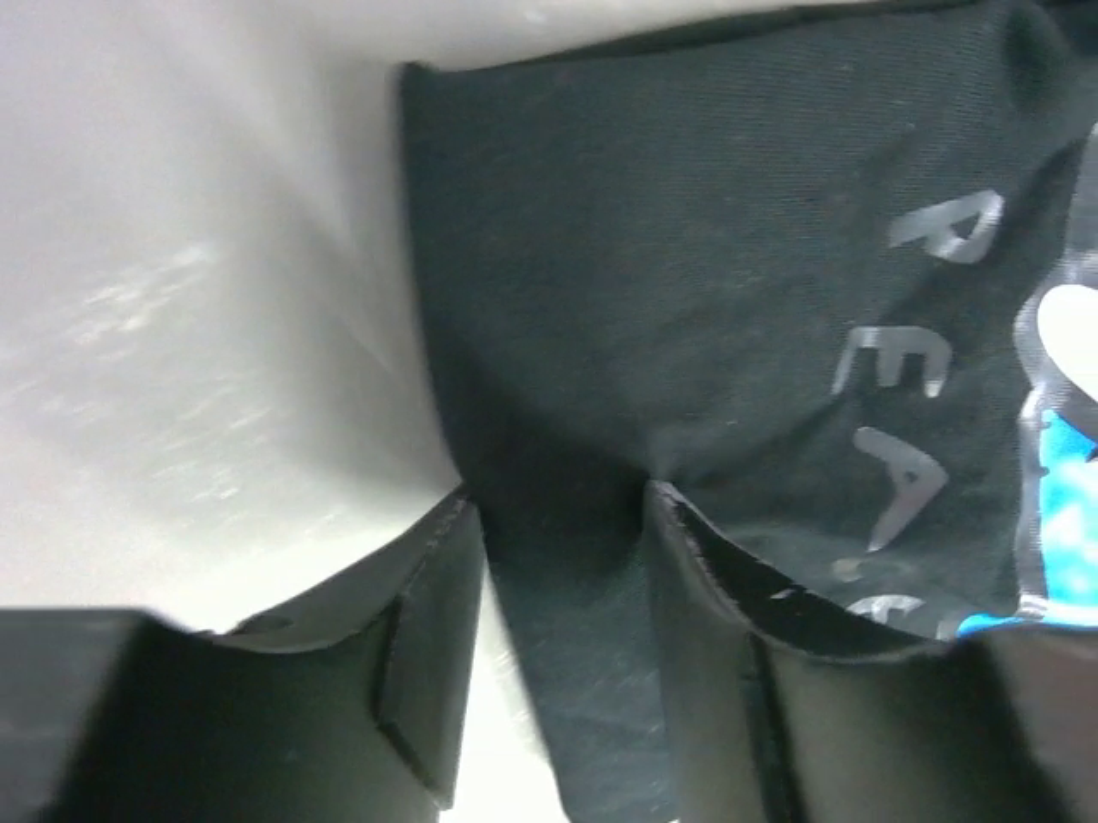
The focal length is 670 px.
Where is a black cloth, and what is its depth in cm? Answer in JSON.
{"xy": [649, 222], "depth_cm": 11.6}
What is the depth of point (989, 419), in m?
0.150
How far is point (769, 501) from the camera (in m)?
0.151
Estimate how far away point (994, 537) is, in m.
0.159
